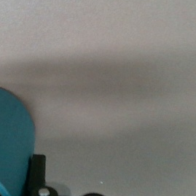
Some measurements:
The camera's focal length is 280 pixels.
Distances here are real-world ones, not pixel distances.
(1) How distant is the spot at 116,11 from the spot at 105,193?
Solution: 13.2 cm
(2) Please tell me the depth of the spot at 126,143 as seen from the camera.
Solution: 21.1 cm
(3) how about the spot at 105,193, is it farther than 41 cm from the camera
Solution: no
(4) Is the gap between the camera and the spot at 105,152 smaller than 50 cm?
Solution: yes
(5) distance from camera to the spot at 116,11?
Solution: 18.3 cm
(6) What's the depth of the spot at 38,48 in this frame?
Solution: 18.2 cm
